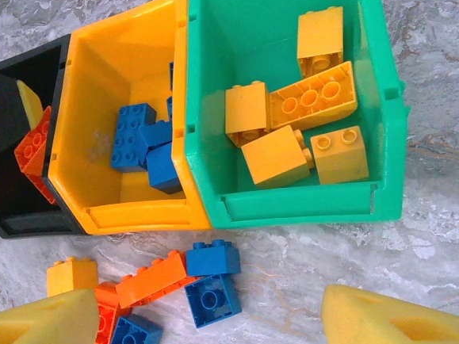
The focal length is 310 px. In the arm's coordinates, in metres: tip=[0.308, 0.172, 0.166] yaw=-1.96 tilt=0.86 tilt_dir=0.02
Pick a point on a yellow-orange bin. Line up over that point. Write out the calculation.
Yellow-orange bin: at (122, 58)
Going straight down, the gripper lands at: (298, 293)
Error right in the picture ≈ -0.131 m
Error up in the picture ≈ 0.217 m
Picture right, in the arm's axes = (cos(yaw), sin(yaw)) = (cos(-1.96), sin(-1.96)) = (-0.379, -0.925)
Picture up, in the arm's axes = (-sin(yaw), cos(yaw)) = (0.925, -0.379)
Move = error right × picture right + error up × picture up = -0.131 × (-0.379, -0.925) + 0.217 × (0.925, -0.379) = (0.250, 0.039) m
Goal = tip + move = (0.308, 0.172) + (0.250, 0.039) = (0.558, 0.211) m
Length of the move = √(0.250² + 0.039²) = 0.253 m
Lined up before the move (within 0.02 m)? 0.253 ≥ 0.02, so no
